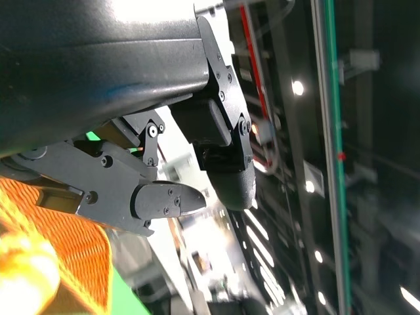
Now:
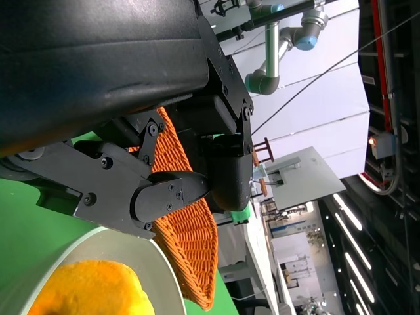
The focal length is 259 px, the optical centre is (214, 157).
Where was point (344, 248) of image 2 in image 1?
[245, 223]
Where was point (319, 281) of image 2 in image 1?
[229, 259]
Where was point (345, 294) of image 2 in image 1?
[252, 265]
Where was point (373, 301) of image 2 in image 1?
[272, 265]
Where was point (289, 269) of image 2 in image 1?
[202, 255]
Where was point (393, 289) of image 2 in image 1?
[285, 249]
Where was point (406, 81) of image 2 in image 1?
[273, 76]
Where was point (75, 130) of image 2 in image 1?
on the gripper
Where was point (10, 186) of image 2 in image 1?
out of view
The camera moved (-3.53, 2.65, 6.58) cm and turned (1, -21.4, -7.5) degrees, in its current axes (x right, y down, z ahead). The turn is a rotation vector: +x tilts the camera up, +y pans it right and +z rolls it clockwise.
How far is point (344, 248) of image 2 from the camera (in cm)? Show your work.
Same point in image 1: (245, 223)
Lens distortion: small
Corrected for the turn = (245, 223) rotated by (-1, 21.4, 7.5) degrees = (342, 247)
Disparity in x = 342 - 344 = -2 px, too small to triangulate
Estimated depth ~ 520.1 cm
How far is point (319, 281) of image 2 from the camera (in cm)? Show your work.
Same point in image 1: (229, 259)
Lens distortion: small
Corrected for the turn = (229, 259) rotated by (-1, 21.4, 7.5) degrees = (317, 282)
Disparity in x = 317 - 319 = -2 px, too small to triangulate
Estimated depth ~ 526.5 cm
